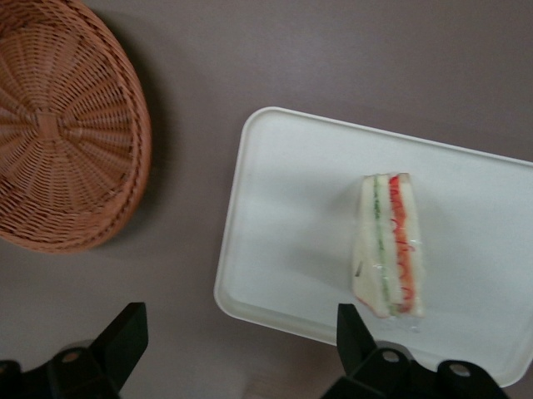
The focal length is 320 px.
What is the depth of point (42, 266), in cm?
46.0
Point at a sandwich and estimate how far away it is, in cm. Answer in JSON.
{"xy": [391, 246], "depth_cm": 31.4}
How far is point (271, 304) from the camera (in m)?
0.412
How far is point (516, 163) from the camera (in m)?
0.323
